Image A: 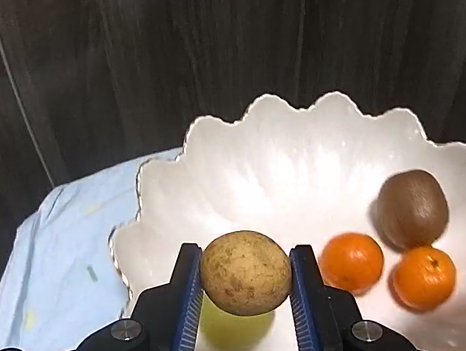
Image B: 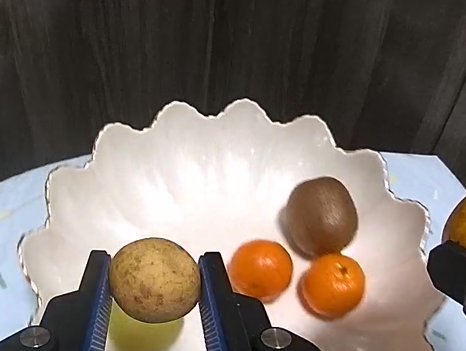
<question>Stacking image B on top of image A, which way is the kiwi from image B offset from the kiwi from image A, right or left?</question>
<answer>Left</answer>
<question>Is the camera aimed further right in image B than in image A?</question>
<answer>Yes</answer>
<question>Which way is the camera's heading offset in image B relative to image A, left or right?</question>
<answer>Right</answer>
